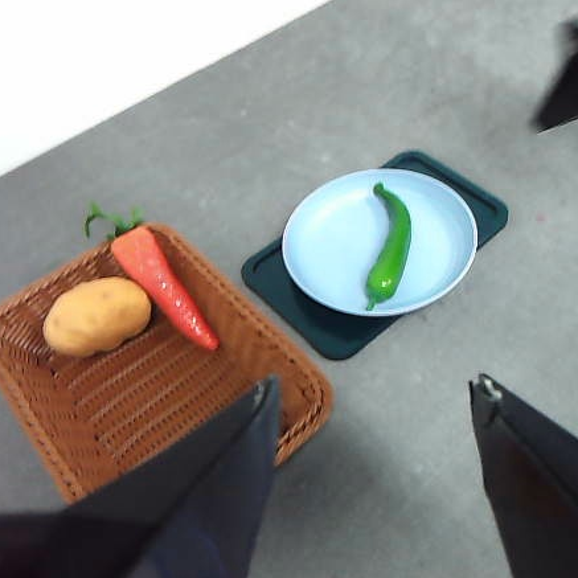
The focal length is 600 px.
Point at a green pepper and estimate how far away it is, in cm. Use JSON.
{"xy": [386, 273], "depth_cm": 59.8}
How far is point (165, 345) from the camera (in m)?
0.568
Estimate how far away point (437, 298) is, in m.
0.573
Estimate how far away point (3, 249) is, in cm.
67.4
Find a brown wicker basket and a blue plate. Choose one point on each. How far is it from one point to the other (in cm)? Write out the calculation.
Brown wicker basket: at (98, 413), depth: about 52.8 cm
Blue plate: at (336, 230), depth: about 66.5 cm
Difference in the image plane: about 26.2 cm
Depth difference = 66.5 - 52.8 = 13.7 cm
Total distance = sqrt(difference in the image plane^2 + depth difference^2) = sqrt(26.2^2 + 13.7^2) = 29.6 cm
